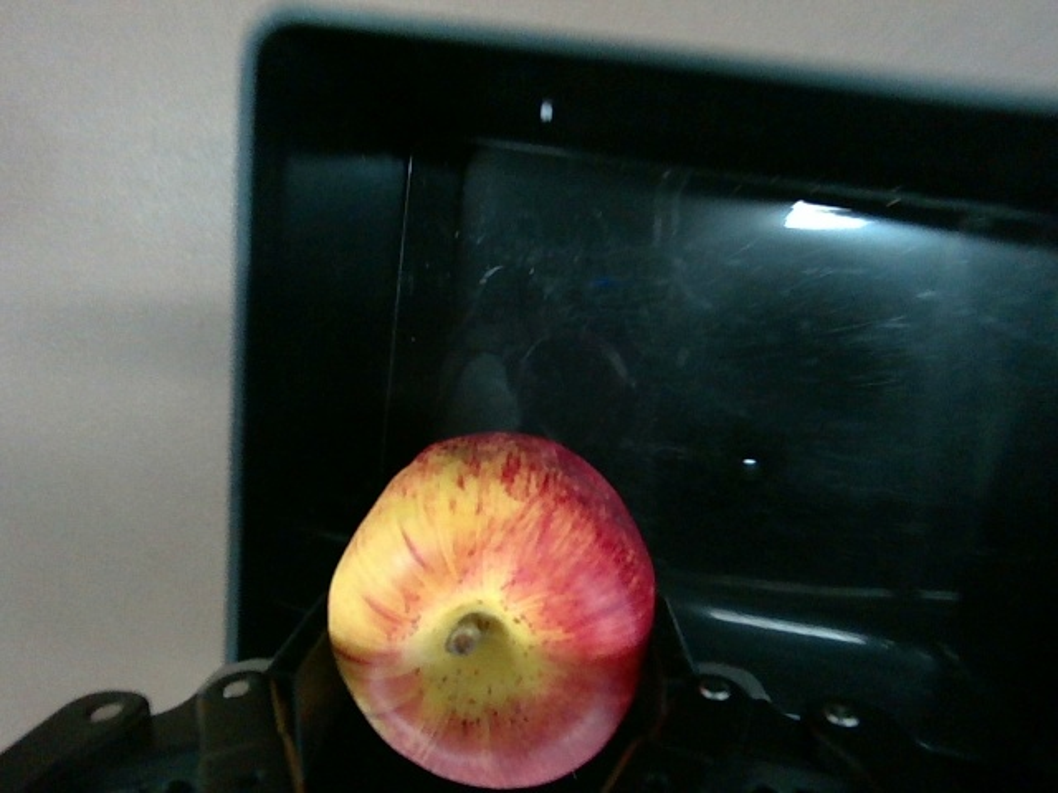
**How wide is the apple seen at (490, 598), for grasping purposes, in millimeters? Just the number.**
65

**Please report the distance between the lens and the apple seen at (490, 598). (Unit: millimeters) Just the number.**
121

